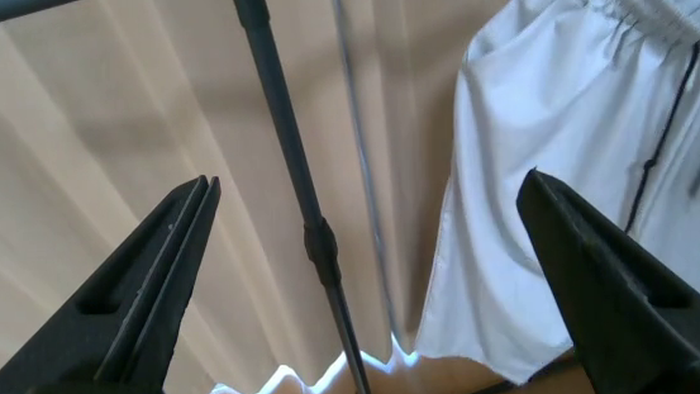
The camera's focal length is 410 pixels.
I need to know if the spot at (382, 316) is closer than 200 centimetres to the camera. Yes or no? Yes
Where along the depth axis is the spot at (315, 29), counting from the camera? Give it in cm. Roughly is fine. 47 centimetres
How far is the spot at (327, 343) to the spot at (284, 380)? Give it in cm. Roughly is fine. 18 centimetres
Tell me the distance from the viewpoint to the spot at (233, 166). Give it in cm. Roughly is fine. 58 centimetres
camera to the spot at (327, 343) distance pls
Give it in cm. Roughly is fine. 96 centimetres
I need to know: is the spot at (39, 100) over 20 centimetres from the camera? Yes or no? Yes
quick check: the spot at (284, 380) or the spot at (229, 293) closer to cam? The spot at (229, 293)
